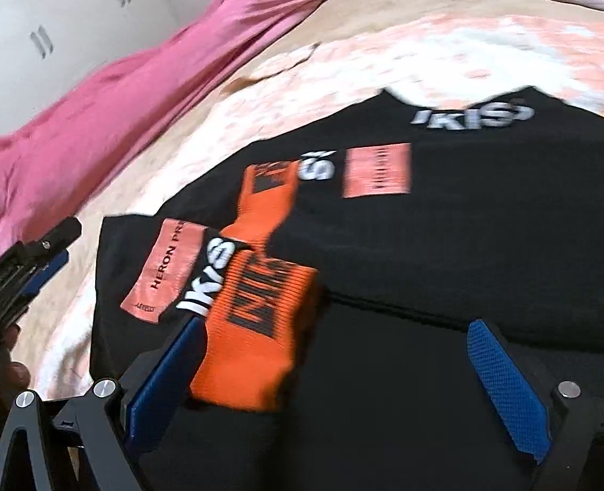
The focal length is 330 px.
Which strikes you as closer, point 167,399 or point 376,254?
point 167,399

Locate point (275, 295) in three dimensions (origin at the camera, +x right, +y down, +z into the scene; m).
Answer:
(-0.014, 0.026, 0.170)

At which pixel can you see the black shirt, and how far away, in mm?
(501,225), 154 mm

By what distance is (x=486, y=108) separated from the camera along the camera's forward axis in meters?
0.20

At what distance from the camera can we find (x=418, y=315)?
149mm

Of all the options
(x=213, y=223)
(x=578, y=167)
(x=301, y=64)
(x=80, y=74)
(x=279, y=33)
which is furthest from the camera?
(x=80, y=74)

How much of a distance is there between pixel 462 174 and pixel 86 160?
62.1cm

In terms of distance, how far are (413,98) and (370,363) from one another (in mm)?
257

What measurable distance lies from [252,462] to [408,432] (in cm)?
7.2

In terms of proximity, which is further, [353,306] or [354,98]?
[354,98]

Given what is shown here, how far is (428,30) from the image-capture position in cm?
39.1

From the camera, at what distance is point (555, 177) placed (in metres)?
0.15

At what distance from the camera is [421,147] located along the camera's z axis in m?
0.21

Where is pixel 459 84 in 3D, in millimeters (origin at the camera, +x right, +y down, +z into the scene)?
(155, -162, 273)

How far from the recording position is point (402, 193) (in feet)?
0.65

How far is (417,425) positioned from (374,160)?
171 mm

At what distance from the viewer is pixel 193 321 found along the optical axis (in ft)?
0.35

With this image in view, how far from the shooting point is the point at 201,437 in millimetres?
143
